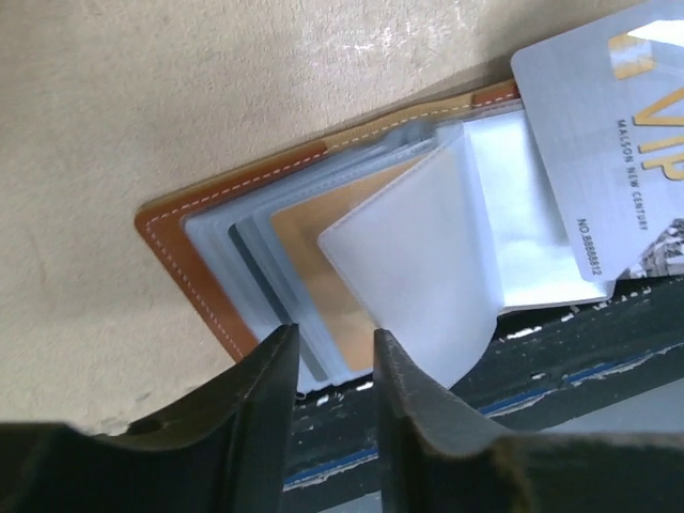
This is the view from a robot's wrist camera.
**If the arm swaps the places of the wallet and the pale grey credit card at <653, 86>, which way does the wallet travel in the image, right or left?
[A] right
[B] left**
[A]

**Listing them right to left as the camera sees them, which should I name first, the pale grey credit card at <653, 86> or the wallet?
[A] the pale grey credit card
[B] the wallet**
[A]

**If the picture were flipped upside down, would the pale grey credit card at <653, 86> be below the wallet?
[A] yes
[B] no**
[A]

